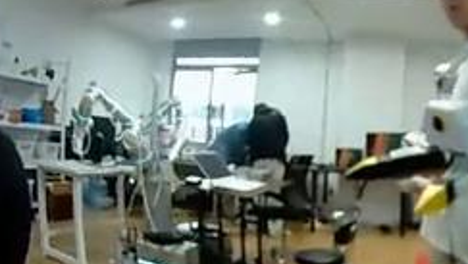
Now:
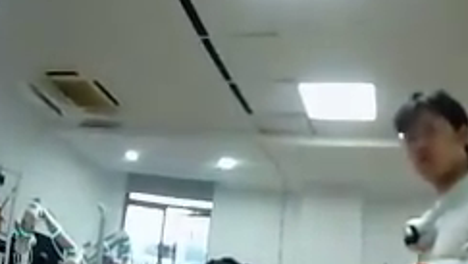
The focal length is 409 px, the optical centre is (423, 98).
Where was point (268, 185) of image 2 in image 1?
[313, 37]
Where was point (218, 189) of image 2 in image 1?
[264, 45]
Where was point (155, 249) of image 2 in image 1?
[203, 111]
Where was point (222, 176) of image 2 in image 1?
[268, 32]
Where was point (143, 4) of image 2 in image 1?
out of view
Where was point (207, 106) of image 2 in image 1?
out of view
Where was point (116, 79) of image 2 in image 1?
out of view
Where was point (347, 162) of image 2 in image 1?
[390, 12]
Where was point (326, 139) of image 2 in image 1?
out of view
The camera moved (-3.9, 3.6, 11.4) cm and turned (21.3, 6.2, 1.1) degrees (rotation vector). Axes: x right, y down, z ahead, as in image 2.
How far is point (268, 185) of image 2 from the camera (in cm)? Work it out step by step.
Same point in image 1: (313, 37)
Lens distortion: too large to triangulate
Depth by eye: about 489.7 cm
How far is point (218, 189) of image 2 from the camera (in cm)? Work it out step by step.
Same point in image 1: (264, 45)
Lens distortion: too large to triangulate
Depth by eye: about 480.6 cm
